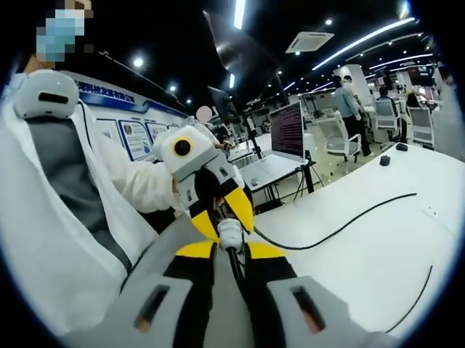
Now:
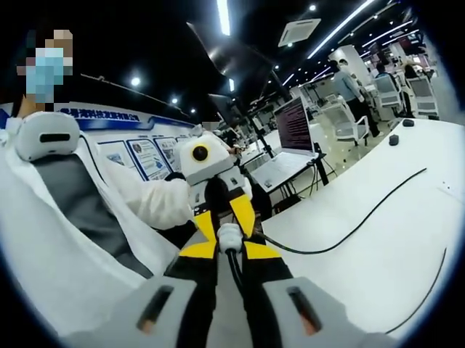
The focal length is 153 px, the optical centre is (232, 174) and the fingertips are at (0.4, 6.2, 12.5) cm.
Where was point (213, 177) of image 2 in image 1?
[199, 169]
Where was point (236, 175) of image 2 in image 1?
[225, 165]
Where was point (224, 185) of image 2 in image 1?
[215, 177]
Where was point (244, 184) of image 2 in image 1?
[235, 175]
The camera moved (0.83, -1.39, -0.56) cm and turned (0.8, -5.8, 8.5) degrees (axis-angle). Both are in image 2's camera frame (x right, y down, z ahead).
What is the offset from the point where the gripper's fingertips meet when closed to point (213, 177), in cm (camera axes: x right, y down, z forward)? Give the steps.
In image 1: (199, 169)
Lens distortion: small
Without the rotation = (199, 169) rotated by (-0.8, 5.8, -8.5) degrees = (215, 175)
Disparity in x = 215 - 213 = 2 px, too small to triangulate
Estimated depth ~ 24.1 cm
Right of the camera = (x - centre x) * depth / focal length = (213 - 232) * 24.1 / 153 = -3.0 cm
Down from the camera = (y - centre y) * depth / focal length = (177 - 174) * 24.1 / 153 = 0.5 cm
Offset = (right, down, depth) - fingertips = (-3.0, 0.5, 24.1) - (0.4, 6.2, 12.5) = (-3.4, -5.7, 11.6) cm
Would closing now pinch that exact spot? no
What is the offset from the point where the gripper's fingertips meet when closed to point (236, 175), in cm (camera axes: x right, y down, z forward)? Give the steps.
In image 1: (225, 165)
Lens distortion: small
Without the rotation = (225, 165) rotated by (-0.8, 5.8, -8.5) degrees = (239, 167)
Disparity in y = 167 - 175 = -8 px, too small to triangulate
Estimated depth ~ 21.9 cm
Right of the camera ~ 0.5 cm
Down from the camera ~ 0.0 cm
Offset = (right, down, depth) - fingertips = (0.5, 0.0, 21.9) - (0.4, 6.2, 12.5) = (0.1, -6.2, 9.4) cm
Would closing now pinch that exact spot? no
